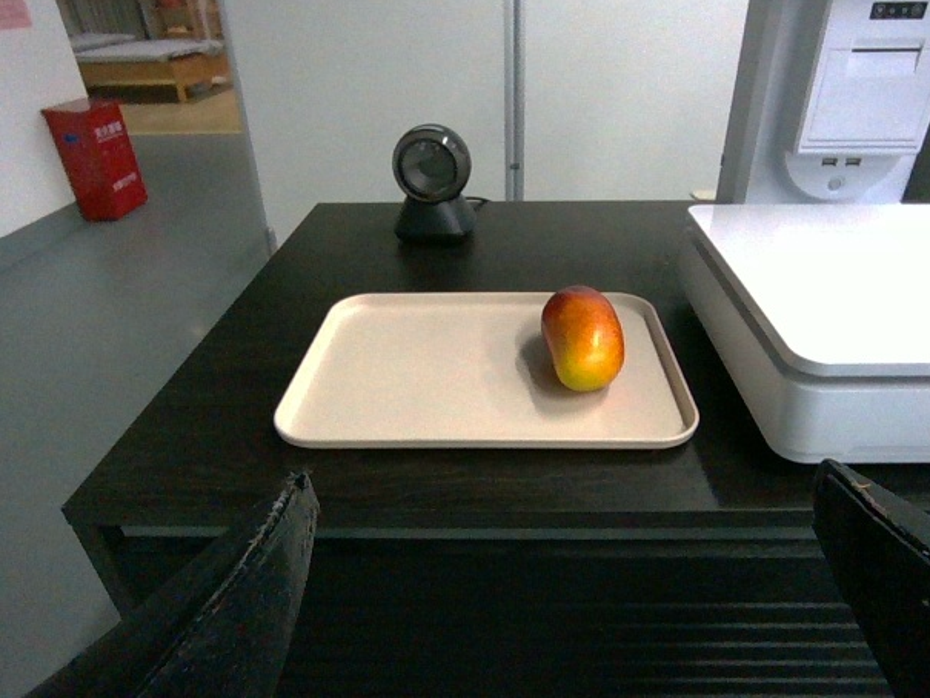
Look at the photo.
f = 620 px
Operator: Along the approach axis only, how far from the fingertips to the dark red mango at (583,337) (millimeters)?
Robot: About 320 millimeters
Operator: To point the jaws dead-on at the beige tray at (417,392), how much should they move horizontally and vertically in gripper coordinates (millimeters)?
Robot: Left: 76 millimeters, then down: 209 millimeters
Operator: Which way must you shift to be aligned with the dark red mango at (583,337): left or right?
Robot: Right
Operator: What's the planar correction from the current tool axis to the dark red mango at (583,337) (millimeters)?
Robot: Right: 50 millimeters, then down: 159 millimeters
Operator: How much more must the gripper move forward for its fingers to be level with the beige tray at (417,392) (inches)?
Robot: About 12.6 inches
